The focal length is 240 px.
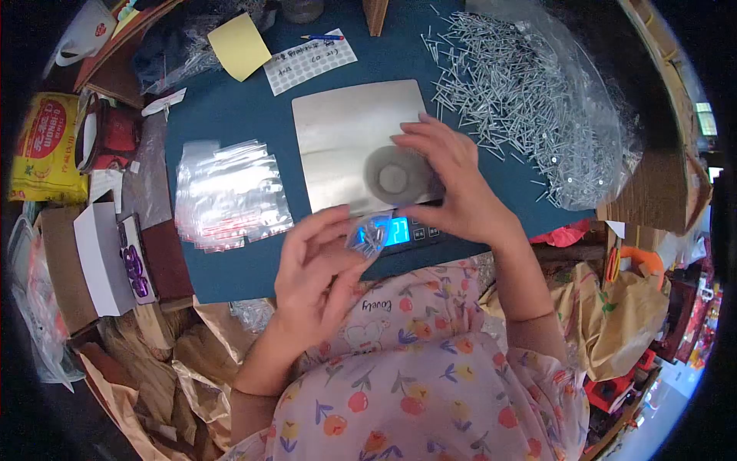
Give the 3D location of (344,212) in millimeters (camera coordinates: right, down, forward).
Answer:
(-19, -13, 189)

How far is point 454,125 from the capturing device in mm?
300

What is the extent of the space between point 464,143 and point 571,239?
0.583 metres

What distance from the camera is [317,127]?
9.97 inches

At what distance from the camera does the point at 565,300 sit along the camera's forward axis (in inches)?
19.03

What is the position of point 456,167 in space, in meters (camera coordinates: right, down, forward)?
(0.080, -0.056, 0.199)

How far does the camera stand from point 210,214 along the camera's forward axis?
276 mm

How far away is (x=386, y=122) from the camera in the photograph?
262mm

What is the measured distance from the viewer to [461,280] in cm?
36.8

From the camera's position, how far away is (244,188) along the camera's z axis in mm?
282

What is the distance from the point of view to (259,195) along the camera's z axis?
11.28 inches

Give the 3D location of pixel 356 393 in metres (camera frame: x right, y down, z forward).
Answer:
(-0.012, 0.158, 0.186)

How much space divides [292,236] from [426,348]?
7.51 inches

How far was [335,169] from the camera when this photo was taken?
0.264 meters

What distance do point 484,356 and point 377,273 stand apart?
19.6 centimetres

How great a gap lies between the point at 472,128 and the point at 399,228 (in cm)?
18.4
